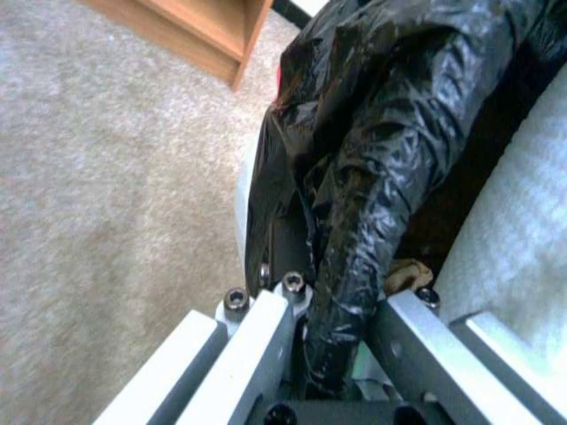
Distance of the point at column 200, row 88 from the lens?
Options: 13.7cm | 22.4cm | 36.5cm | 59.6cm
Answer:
59.6cm
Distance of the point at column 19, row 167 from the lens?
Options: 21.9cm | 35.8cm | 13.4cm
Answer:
35.8cm
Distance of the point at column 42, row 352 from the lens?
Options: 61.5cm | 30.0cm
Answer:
30.0cm
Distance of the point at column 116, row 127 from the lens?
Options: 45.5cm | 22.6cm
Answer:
45.5cm
